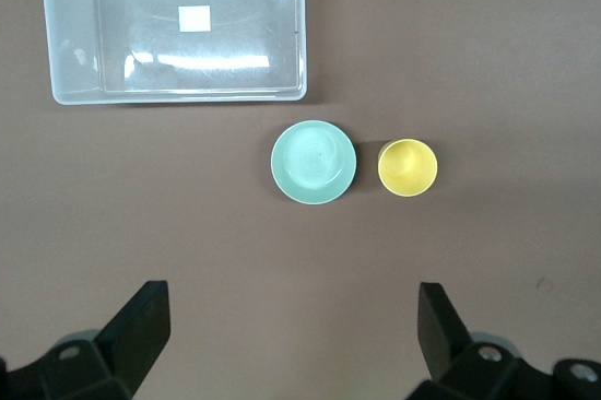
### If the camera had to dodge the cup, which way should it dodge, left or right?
left

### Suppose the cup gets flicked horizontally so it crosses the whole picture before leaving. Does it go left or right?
left

